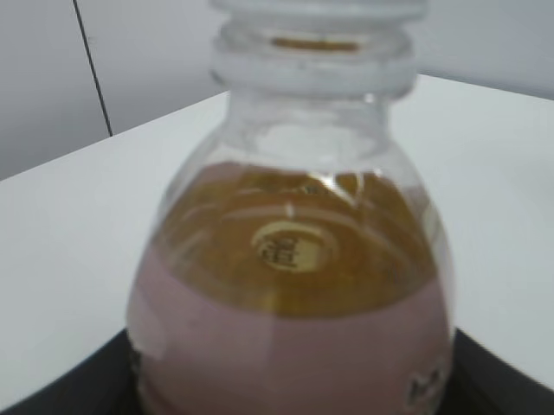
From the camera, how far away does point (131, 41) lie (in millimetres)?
514

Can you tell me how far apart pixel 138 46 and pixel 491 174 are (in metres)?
0.418

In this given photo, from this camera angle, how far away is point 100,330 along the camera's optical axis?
0.248m

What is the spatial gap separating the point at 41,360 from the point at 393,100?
0.425 m

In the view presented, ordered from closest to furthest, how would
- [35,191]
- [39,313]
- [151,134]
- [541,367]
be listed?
1. [541,367]
2. [39,313]
3. [35,191]
4. [151,134]

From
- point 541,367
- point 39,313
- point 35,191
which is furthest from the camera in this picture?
point 35,191

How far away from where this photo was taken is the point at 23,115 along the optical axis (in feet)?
1.508

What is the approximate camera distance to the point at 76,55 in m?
0.476

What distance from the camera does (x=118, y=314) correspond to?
0.258 meters

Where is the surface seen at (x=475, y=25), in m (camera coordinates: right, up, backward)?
(0.246, 0.208, -0.532)

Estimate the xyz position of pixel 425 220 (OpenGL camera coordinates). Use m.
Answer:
(0.110, -0.020, -0.317)

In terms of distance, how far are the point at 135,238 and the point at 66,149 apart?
254 millimetres

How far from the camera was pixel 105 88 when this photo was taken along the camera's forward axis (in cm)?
51.3

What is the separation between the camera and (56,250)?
30.9 centimetres

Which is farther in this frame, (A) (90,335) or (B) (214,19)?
(B) (214,19)

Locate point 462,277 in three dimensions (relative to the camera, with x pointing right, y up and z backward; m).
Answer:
(0.117, -0.053, -0.270)

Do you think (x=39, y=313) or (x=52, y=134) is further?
(x=52, y=134)

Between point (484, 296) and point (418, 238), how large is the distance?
6.0 centimetres

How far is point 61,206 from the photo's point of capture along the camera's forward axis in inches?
13.93

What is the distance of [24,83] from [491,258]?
46.5cm

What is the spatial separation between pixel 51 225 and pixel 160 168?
105 mm

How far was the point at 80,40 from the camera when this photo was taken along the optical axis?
471 mm

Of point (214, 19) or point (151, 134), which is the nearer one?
point (151, 134)
